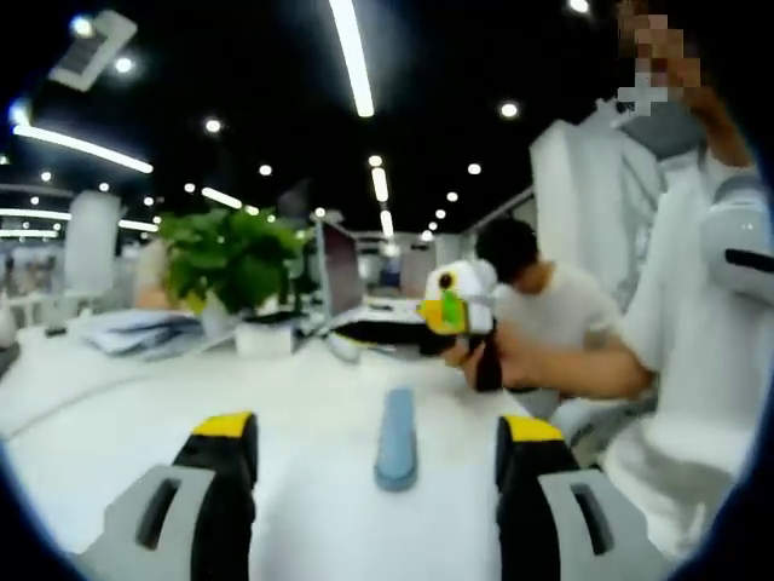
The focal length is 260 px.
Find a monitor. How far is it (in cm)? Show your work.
Location: (342, 285)
Endpoints: (332, 224), (347, 310)
Span in the image = sqrt((347 - 332)^2 + (310 - 224)^2) = 87 px
Real span: about 20.7 cm
Depth = focal length * real span / span in the image = 260 * 20.7 / 87 = 61.9 cm
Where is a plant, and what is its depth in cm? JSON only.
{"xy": [232, 254], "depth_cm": 38.6}
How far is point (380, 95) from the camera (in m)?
2.028
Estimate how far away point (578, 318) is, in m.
0.581
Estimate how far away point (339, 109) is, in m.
2.248
